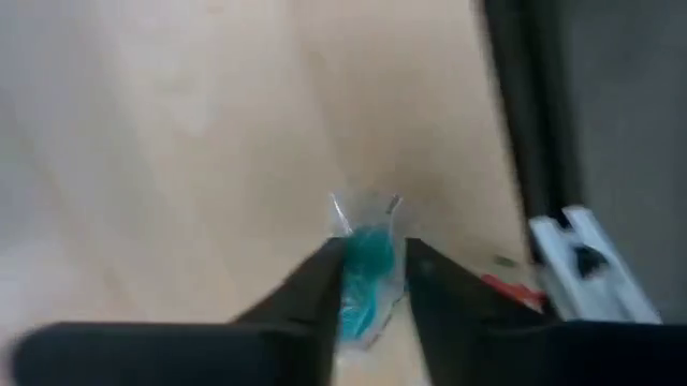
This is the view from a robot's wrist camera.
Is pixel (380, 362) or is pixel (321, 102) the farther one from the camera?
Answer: My answer is pixel (380, 362).
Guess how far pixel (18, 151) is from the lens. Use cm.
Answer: The depth is 11 cm.
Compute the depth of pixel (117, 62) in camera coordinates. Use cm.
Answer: Estimated at 10 cm.
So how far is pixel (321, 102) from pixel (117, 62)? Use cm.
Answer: The distance is about 6 cm.
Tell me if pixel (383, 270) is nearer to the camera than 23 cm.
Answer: Yes.
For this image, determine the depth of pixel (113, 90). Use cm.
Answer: Roughly 10 cm.
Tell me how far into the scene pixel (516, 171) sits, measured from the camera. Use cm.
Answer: Somewhere near 12 cm.
